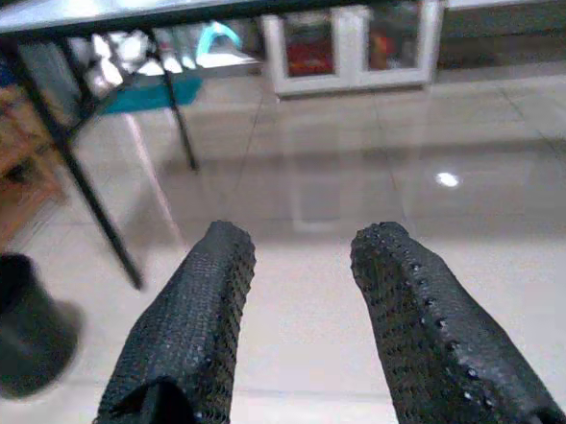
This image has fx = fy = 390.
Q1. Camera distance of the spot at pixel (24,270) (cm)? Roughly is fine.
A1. About 88 cm.

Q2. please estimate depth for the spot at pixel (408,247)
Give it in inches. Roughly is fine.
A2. Its depth is about 3 in.

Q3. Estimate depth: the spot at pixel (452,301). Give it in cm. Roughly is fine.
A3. Its depth is about 7 cm.

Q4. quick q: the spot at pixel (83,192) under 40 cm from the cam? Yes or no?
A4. No.

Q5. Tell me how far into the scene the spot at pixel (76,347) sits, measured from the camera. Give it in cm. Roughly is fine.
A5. The spot at pixel (76,347) sits about 93 cm away.

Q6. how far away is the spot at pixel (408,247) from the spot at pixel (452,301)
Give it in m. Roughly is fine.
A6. Best guess: 0.02 m.

